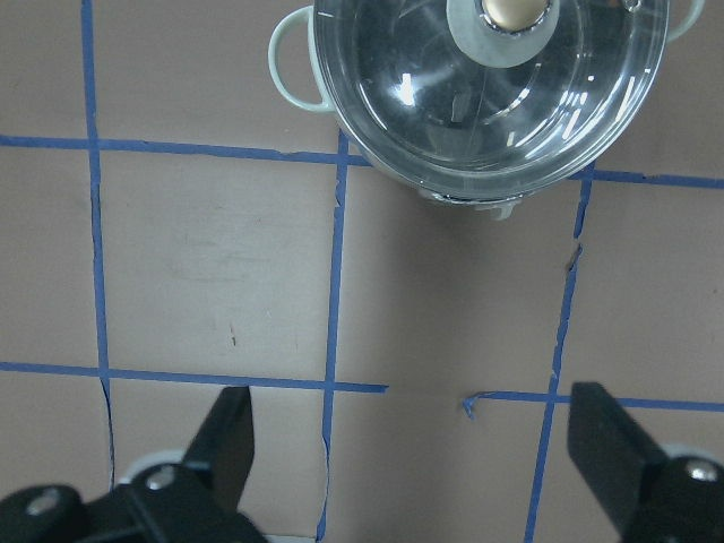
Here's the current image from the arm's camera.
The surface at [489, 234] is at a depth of 21 in.
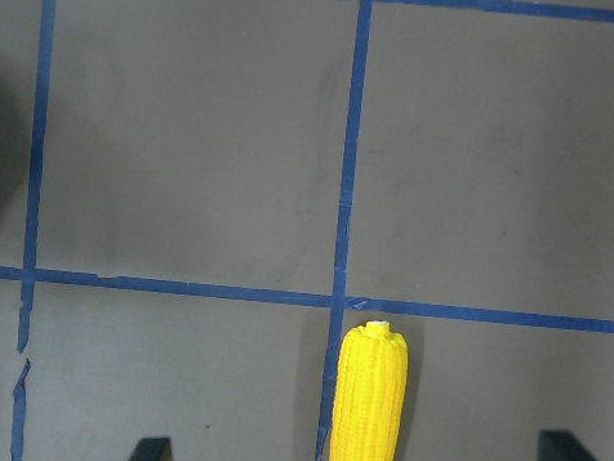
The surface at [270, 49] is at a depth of 18 in.
